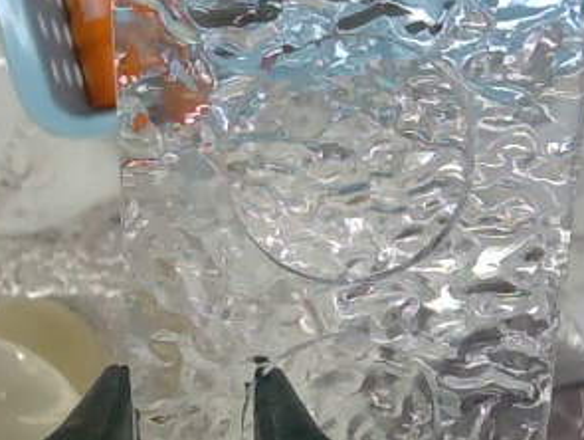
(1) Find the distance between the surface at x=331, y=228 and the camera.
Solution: That's 0.129 meters.
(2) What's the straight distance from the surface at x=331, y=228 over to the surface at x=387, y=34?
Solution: That's roughly 0.031 meters.
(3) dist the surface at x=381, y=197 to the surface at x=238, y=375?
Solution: Estimated: 0.039 meters.
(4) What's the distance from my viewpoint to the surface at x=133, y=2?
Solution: I'd say 0.117 meters.
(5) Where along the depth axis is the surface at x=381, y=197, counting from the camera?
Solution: Somewhere near 0.129 meters.
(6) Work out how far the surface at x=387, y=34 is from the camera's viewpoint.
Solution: Maybe 0.122 meters.
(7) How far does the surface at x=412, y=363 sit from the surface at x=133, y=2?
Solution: That's roughly 0.075 meters.
